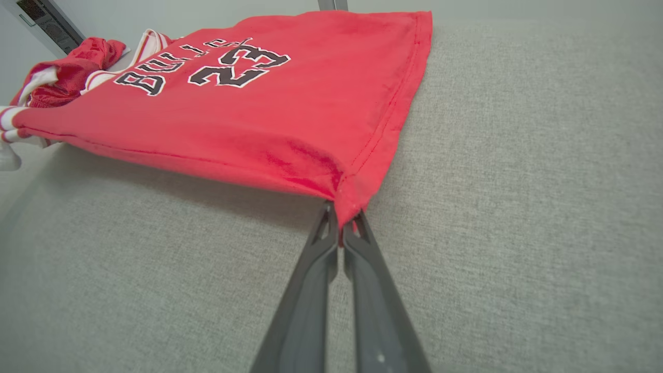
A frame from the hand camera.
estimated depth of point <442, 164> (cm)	17.5
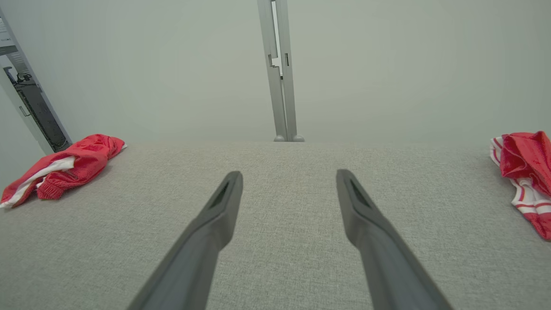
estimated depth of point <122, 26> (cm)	76.0
